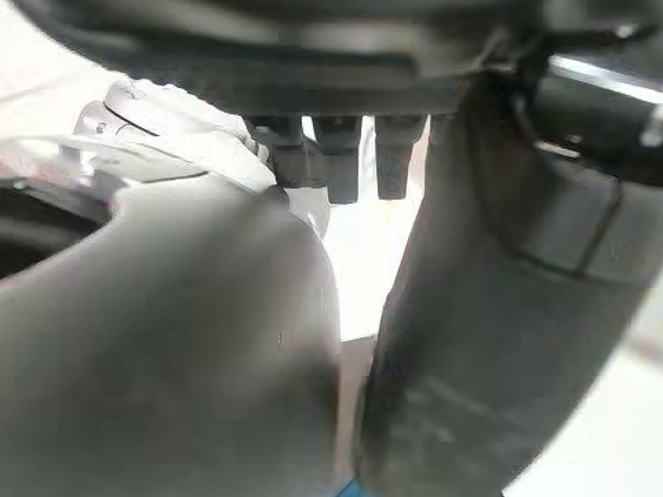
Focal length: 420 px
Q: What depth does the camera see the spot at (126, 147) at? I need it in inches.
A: I'd say 5.7 inches.
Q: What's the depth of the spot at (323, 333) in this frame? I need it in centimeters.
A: Looks like 8.8 centimeters.
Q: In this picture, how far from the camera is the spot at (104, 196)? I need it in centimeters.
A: It's roughly 10.9 centimeters from the lens.
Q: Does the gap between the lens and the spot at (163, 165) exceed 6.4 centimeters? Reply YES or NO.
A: YES
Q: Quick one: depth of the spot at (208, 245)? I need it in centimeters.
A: Around 8.4 centimeters.
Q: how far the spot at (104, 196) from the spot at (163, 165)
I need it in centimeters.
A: Best guess: 2.5 centimeters.
